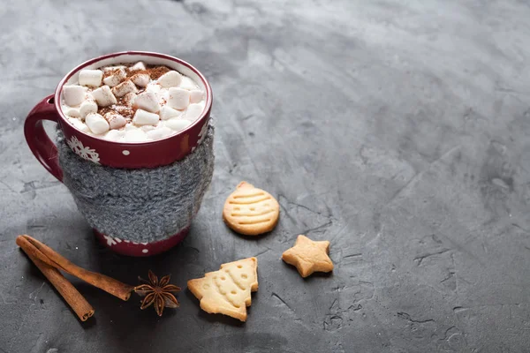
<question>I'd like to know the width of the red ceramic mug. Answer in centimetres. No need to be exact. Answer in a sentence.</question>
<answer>The breadth of the red ceramic mug is about 10 centimetres.</answer>
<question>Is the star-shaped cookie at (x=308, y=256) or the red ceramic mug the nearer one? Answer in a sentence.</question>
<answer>Checking the star-shaped cookie at (x=308, y=256) against the red ceramic mug, the one with less depth is the red ceramic mug.</answer>
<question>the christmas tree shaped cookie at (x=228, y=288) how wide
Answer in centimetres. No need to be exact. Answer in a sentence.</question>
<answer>Edge to edge, the christmas tree shaped cookie at (x=228, y=288) spans 4 centimetres.</answer>
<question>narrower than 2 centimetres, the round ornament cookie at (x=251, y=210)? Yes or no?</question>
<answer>No.</answer>
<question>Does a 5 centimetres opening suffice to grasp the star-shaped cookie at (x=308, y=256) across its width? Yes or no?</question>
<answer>Yes.</answer>
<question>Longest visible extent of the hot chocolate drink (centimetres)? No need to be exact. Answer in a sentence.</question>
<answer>The actual length of the hot chocolate drink is close to 9 centimetres.</answer>
